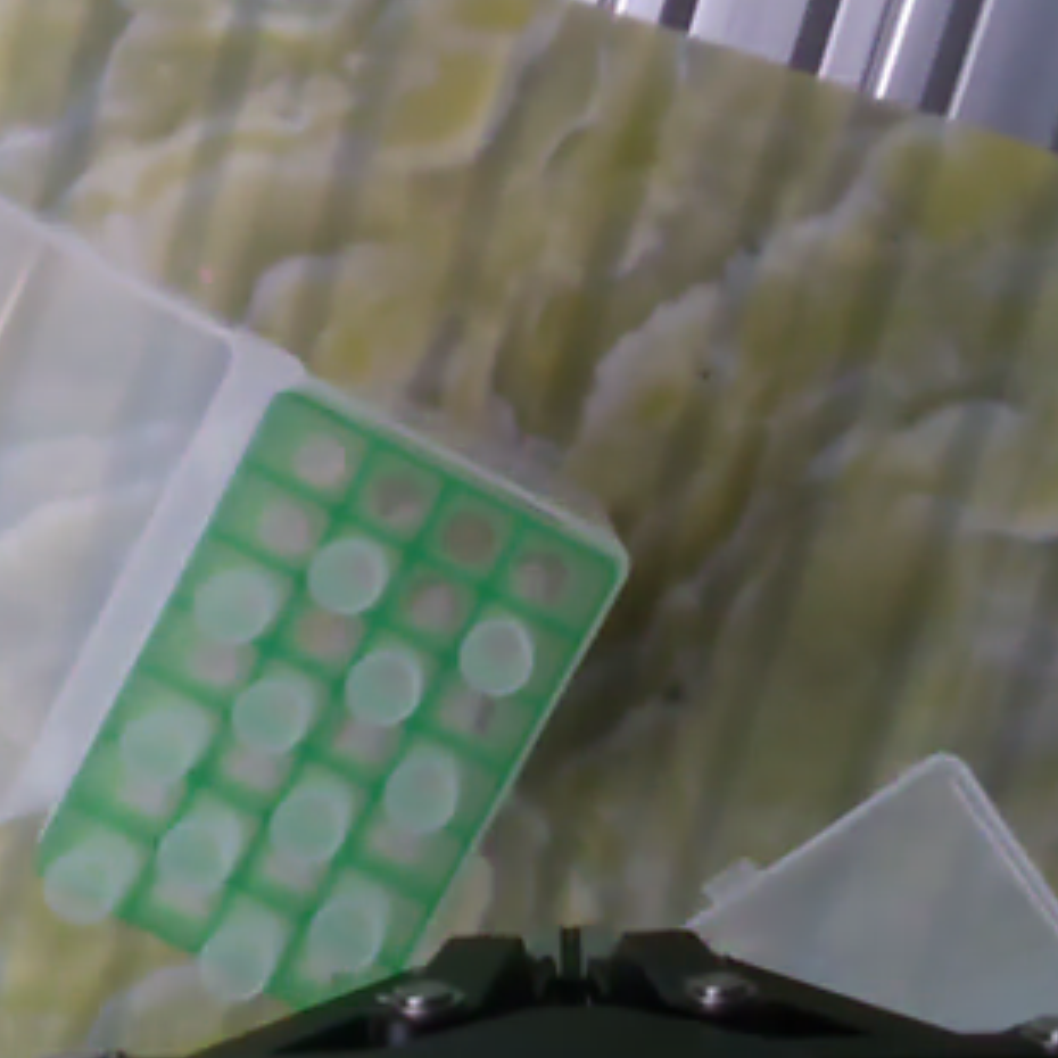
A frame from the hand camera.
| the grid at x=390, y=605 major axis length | 12.4 centimetres. |
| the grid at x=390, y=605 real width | 8.2 centimetres. |
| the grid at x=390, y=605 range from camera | 32.8 centimetres. |
